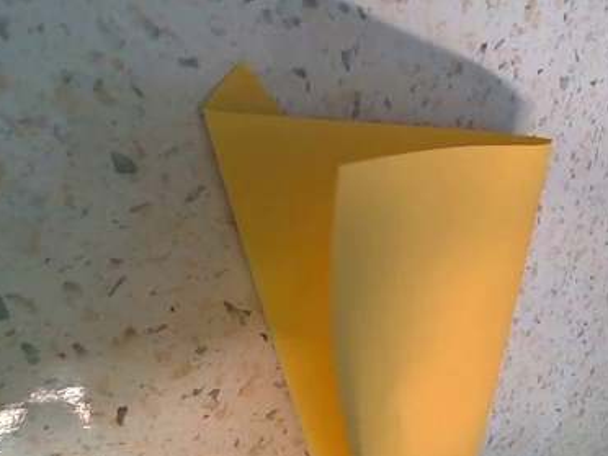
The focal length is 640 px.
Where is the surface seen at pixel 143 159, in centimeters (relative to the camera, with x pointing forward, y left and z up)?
(9.7, 2.4, 1.0)

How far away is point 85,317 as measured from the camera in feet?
0.32

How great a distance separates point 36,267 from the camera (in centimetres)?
9.2

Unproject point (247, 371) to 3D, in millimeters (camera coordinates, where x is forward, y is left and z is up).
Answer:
(122, 11, -28)

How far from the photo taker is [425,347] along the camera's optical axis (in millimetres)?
146

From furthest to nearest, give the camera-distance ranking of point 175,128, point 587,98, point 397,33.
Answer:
point 587,98 → point 397,33 → point 175,128

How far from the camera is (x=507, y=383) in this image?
0.19m

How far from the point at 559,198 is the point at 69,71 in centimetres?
13.5

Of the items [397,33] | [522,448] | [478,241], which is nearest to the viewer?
[397,33]

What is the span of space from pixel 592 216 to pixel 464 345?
68 mm

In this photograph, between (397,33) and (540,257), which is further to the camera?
(540,257)

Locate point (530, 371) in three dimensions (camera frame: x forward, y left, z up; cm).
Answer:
(19.6, -7.3, -4.6)

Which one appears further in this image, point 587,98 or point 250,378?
point 587,98

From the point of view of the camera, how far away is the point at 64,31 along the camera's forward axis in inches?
3.40

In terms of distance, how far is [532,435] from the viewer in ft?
0.70

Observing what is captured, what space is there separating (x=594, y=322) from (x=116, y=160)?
18.3 cm

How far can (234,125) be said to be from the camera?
10.3 centimetres

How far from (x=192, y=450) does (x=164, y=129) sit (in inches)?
2.36

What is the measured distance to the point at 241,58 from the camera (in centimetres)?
10.3

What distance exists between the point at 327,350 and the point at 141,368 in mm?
41

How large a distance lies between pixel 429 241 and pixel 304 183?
36 millimetres

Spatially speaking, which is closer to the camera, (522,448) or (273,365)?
(273,365)

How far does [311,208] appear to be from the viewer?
0.12m
